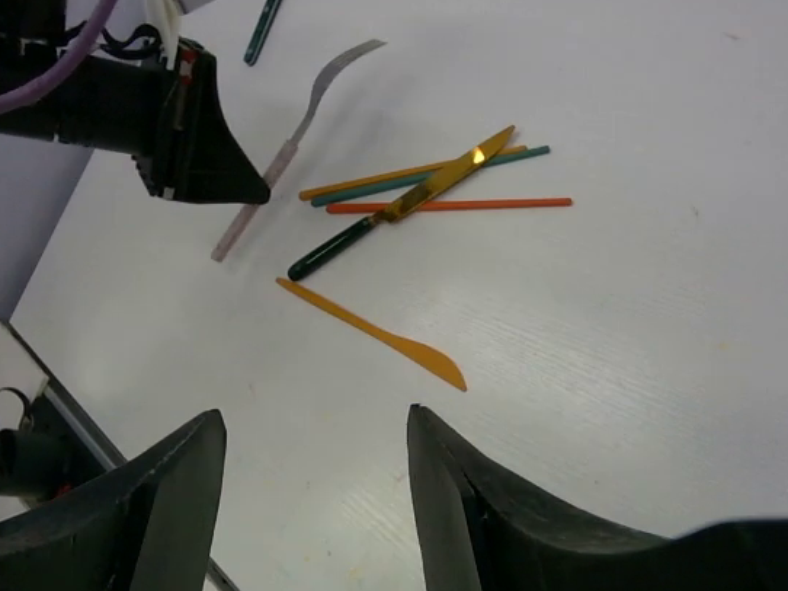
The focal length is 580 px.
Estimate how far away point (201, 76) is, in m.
0.360
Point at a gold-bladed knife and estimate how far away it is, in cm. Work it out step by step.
Pixel: (470, 162)
Edge pixels: (289, 277), (511, 136)
Apparent span = sqrt((511 - 289)^2 + (277 - 136)^2) = 263 px
True span ≈ 19.0 cm
Depth = focal length * true span / apparent span = 580 * 19.0 / 263 = 41.9 cm
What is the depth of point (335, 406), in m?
0.407
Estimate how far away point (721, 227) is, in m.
0.294
